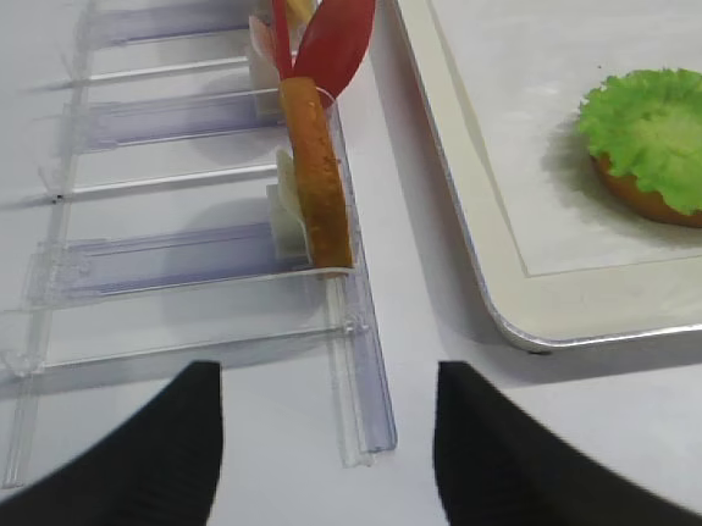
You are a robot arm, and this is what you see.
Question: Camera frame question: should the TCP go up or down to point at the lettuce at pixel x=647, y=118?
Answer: up

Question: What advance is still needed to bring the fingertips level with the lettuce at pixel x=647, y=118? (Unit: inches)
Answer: 10.0

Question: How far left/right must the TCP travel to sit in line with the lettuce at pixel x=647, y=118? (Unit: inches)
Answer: right by 7.4

